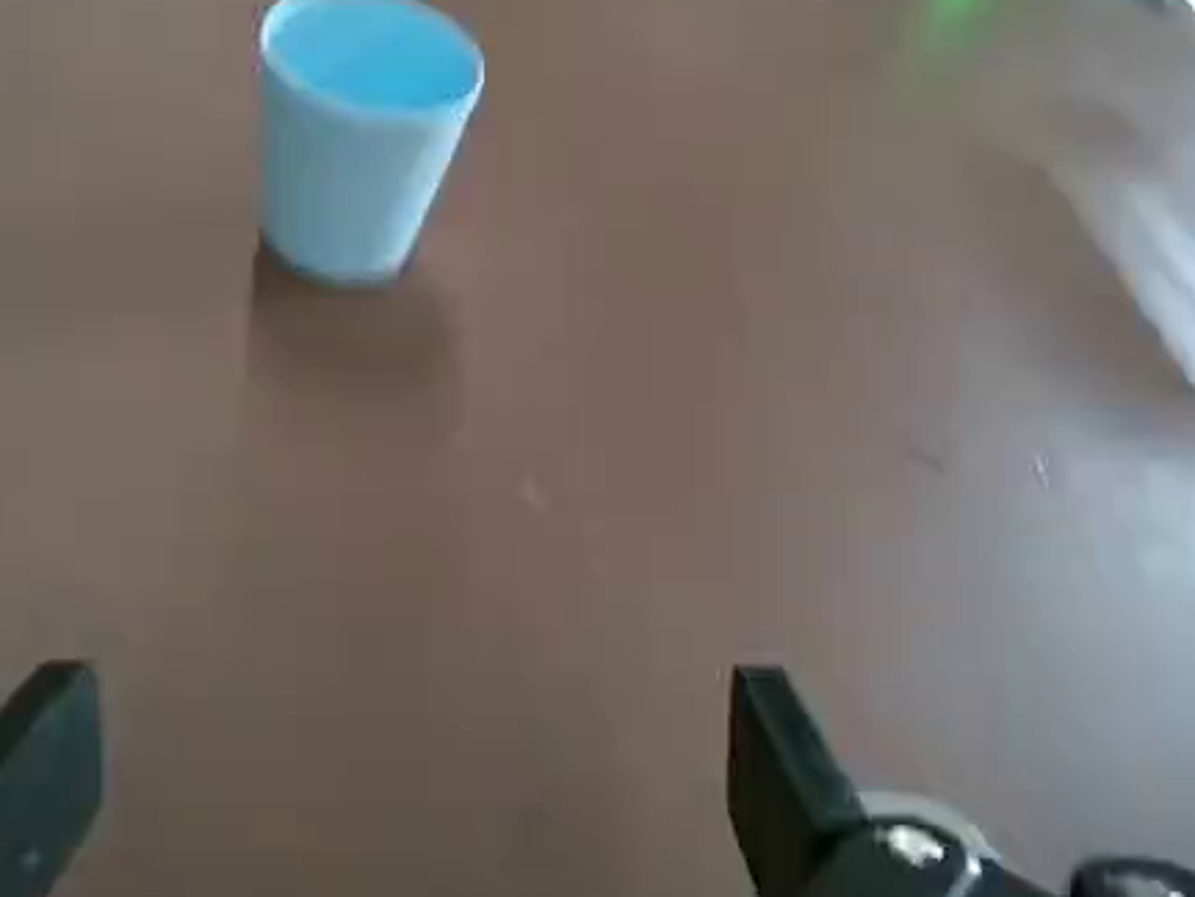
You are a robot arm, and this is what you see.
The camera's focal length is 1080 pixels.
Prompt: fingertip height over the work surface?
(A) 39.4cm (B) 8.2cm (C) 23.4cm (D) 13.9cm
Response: D

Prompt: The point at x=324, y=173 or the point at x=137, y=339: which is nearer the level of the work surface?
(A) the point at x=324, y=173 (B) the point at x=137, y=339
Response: B

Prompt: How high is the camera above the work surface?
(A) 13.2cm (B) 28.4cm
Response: B

